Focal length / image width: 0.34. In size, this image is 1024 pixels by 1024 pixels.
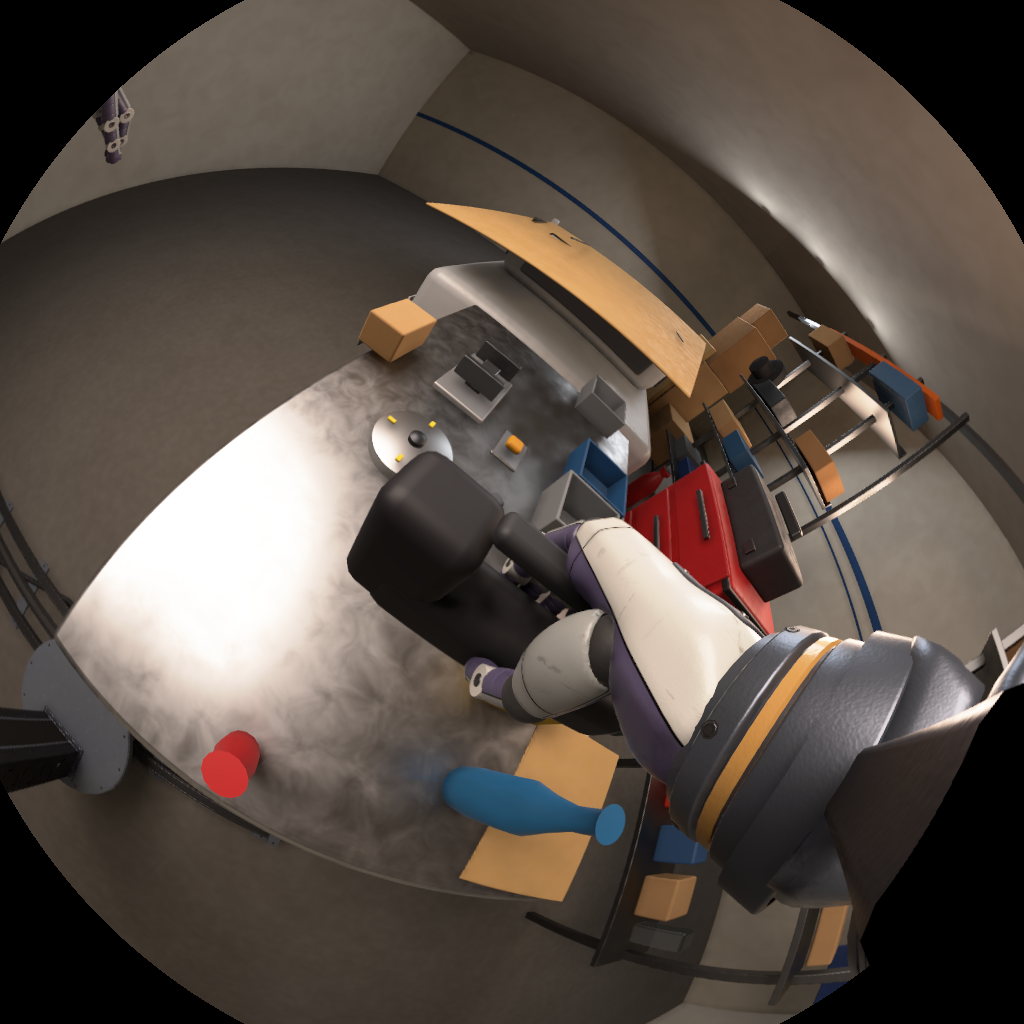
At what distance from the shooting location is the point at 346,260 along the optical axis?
2328 millimetres

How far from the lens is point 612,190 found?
4058 mm

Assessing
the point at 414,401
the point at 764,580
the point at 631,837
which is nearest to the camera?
the point at 414,401

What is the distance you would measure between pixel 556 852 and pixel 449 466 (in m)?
0.71

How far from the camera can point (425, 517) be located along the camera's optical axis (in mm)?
129

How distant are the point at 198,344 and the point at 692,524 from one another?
2698 mm

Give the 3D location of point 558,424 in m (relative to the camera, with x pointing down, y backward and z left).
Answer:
(-0.291, -1.126, -0.154)

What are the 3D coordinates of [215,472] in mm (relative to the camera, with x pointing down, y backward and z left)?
(-64, -415, 477)

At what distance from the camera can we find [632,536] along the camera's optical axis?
4.72 inches

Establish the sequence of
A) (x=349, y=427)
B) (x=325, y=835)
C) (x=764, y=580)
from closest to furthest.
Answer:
(x=325, y=835) → (x=349, y=427) → (x=764, y=580)

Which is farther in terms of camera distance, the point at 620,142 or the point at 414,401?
the point at 620,142

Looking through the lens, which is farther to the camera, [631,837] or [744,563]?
[631,837]

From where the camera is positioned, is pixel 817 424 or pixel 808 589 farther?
pixel 817 424

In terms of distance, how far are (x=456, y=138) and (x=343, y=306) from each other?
5948 millimetres

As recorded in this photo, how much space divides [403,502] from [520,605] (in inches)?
3.63

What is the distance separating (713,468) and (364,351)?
20.958 feet

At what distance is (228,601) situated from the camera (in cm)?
35.9

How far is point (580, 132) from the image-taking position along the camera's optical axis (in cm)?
336.9

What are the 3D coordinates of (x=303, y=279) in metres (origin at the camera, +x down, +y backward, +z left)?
(-1.768, -1.899, 1.586)

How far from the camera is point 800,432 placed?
436.7 centimetres

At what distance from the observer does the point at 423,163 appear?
4.30 meters

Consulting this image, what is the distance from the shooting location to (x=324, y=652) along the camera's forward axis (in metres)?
0.42

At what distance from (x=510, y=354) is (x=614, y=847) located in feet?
8.35
